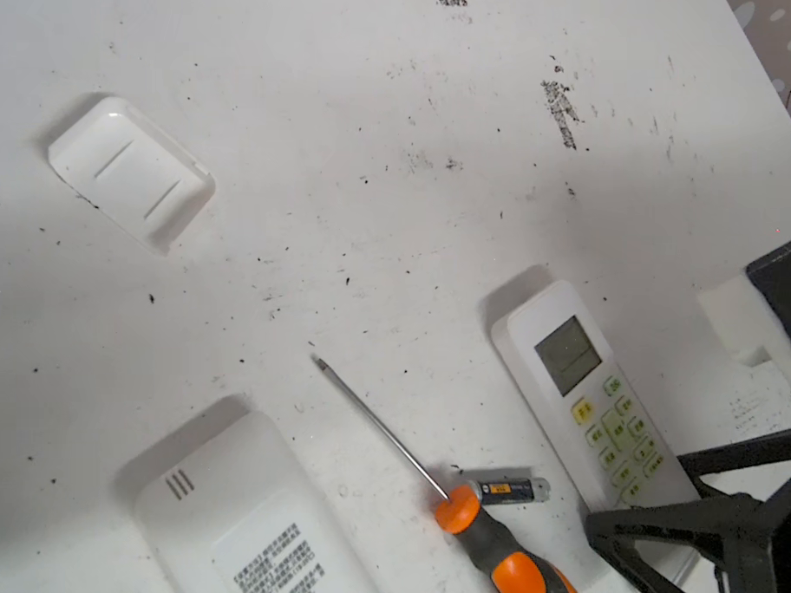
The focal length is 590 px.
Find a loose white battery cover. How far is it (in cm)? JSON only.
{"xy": [133, 171], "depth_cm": 22.8}
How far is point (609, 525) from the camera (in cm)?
25.1
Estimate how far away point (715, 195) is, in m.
0.406
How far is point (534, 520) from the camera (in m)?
0.257
